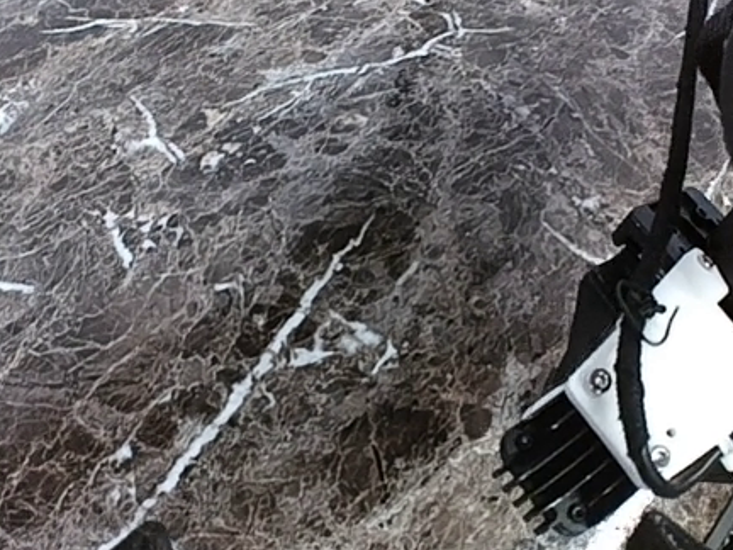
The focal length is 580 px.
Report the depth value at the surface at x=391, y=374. 26.7 centimeters
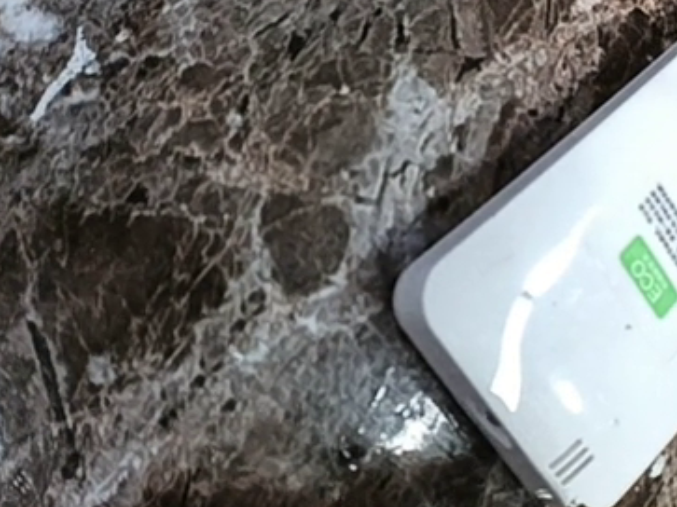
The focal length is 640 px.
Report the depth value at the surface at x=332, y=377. 10.8 centimeters
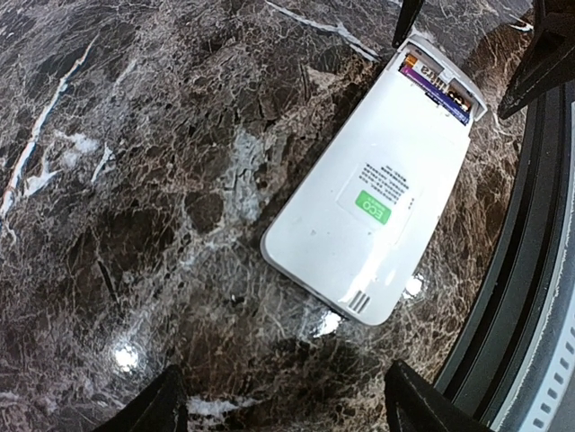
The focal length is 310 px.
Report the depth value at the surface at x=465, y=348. 12.3 centimeters
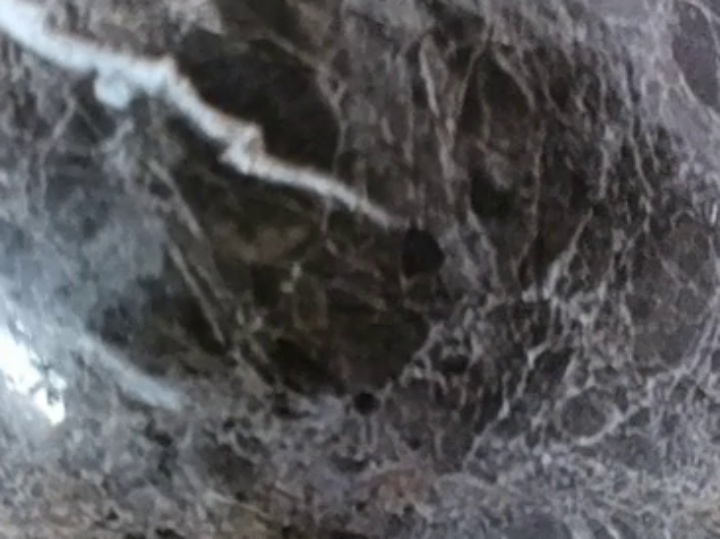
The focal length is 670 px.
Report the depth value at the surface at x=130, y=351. 8.1 centimeters
